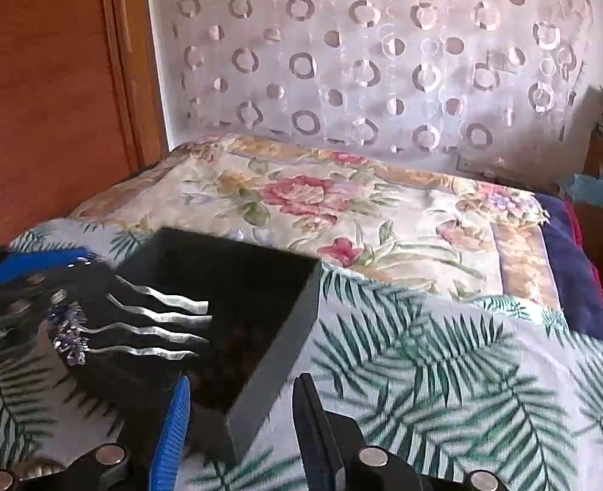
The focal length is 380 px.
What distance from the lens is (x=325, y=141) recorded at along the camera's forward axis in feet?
6.677

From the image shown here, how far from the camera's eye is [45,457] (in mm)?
161

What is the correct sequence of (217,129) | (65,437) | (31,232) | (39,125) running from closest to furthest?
(65,437), (31,232), (39,125), (217,129)

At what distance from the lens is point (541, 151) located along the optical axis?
1.649 meters

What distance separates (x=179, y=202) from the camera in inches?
38.75

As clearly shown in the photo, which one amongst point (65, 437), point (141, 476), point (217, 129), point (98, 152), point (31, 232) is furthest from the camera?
point (217, 129)

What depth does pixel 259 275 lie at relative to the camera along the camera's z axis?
0.251 m

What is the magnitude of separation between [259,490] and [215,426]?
53mm

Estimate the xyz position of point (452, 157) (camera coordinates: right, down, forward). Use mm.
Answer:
(817, -481, 1870)

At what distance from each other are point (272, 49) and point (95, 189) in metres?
1.245

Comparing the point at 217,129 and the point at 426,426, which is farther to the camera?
the point at 217,129

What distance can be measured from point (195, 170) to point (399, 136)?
3.905 feet

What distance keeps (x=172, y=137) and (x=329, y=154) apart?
133.6 cm

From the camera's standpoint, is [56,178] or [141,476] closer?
[141,476]

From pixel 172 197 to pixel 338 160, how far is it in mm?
605

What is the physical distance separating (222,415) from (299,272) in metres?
0.112

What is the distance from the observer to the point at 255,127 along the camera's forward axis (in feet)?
6.871

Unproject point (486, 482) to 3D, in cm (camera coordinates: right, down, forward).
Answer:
(4.3, 4.9, 6.3)

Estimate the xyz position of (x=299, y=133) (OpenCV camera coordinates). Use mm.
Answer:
(2, -628, 2044)

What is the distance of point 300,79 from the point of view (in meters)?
1.880

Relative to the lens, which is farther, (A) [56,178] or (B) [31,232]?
(A) [56,178]

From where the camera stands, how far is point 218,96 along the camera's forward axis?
2.043 meters

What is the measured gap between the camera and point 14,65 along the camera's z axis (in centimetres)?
69.8
